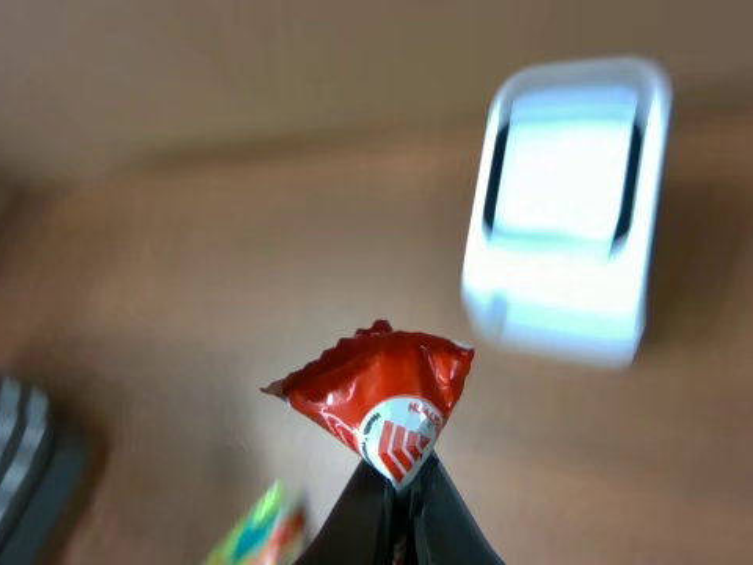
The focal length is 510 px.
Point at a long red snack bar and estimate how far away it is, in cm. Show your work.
Position in the image: (377, 391)
Endpoints: (336, 435), (409, 333)
Size in pixels = √((409 − 336)² + (435 − 333)²) = 125 px
True size ≈ 2.1 cm
Depth = focal length × true size / size in pixels = 510 × 2.1 / 125 = 8.6 cm
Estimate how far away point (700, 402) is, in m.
0.25
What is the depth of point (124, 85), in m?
0.47
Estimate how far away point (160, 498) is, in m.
0.36
